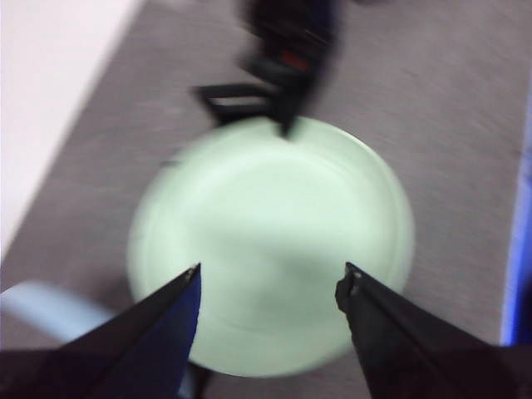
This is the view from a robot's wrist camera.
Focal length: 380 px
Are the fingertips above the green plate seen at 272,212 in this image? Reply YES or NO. NO
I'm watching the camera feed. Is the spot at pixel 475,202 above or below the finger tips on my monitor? above
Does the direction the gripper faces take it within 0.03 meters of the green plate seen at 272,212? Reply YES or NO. NO
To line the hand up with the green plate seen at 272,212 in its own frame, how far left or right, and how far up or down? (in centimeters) left: 0.1 centimeters, down: 5.0 centimeters
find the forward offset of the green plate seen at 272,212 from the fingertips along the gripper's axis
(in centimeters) 18.9 centimeters
